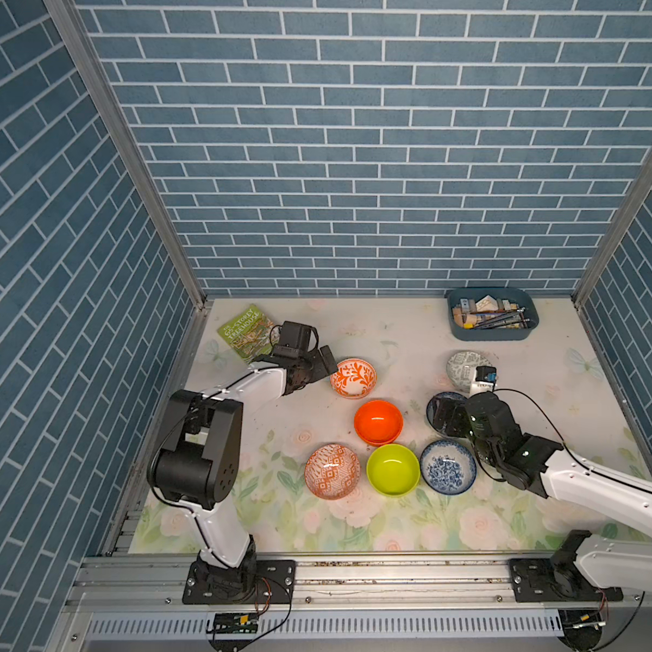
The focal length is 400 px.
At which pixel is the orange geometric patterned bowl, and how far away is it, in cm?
(332, 472), 87.9 cm
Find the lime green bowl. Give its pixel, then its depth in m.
(393, 469), 0.884 m
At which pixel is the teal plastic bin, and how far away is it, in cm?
(477, 314), 116.3 cm
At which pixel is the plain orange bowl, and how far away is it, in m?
(378, 422), 0.931 m
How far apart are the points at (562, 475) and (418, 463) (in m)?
0.34
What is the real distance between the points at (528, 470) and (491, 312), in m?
0.64
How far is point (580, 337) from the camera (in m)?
1.15
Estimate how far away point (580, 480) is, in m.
0.55
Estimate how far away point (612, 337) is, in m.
1.12
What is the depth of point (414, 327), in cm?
116.2
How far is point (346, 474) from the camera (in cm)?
87.2
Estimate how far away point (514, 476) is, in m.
0.61
